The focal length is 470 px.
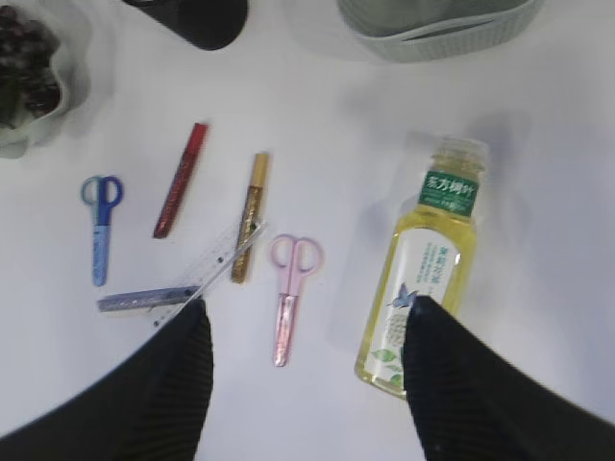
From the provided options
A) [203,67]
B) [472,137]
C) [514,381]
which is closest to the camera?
[514,381]

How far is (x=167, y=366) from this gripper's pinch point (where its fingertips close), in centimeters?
4.3

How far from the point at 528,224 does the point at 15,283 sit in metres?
0.579

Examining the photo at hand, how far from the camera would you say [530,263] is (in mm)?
374

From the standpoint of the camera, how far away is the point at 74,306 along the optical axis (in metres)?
0.547

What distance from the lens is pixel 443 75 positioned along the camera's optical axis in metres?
0.406

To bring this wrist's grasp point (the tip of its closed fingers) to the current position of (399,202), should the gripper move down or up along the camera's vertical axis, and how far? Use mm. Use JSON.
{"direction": "up", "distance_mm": 35}

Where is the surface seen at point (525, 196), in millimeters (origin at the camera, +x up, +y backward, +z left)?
(13, -378, -172)

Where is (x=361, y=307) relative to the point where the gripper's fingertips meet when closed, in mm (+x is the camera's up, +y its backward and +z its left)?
(-60, -301, -48)

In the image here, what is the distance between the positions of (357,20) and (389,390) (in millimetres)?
288

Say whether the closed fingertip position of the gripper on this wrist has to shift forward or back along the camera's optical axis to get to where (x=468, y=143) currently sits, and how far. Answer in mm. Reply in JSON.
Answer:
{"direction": "forward", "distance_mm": 232}

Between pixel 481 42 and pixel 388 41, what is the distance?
8.1 centimetres

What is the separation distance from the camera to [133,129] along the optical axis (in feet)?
1.731

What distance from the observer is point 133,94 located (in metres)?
0.529

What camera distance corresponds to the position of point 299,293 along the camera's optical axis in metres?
0.442

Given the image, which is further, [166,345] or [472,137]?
[472,137]

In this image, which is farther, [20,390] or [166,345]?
[20,390]

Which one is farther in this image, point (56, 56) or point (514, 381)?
point (56, 56)

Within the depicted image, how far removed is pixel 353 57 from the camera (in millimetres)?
437

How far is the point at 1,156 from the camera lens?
0.575 m

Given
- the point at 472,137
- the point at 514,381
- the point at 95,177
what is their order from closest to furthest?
the point at 514,381, the point at 472,137, the point at 95,177

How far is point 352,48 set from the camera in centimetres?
43.7

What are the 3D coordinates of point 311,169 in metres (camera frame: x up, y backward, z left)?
(0.041, -0.447, -0.002)

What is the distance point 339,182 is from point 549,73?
0.191m

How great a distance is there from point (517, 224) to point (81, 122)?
48.2 cm

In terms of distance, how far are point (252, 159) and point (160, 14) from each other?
0.151m

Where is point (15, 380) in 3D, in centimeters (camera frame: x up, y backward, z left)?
(-20.4, -57.7, 35.7)
